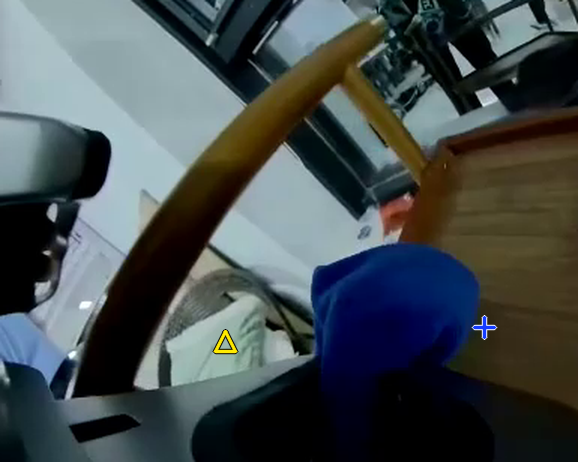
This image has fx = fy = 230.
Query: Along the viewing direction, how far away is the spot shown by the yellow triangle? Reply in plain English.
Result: The spot shown by the yellow triangle sits about 589mm away.
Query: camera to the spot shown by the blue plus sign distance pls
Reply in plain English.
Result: The spot shown by the blue plus sign sits about 78mm away.
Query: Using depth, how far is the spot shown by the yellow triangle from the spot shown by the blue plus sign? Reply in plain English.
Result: Around 630mm.
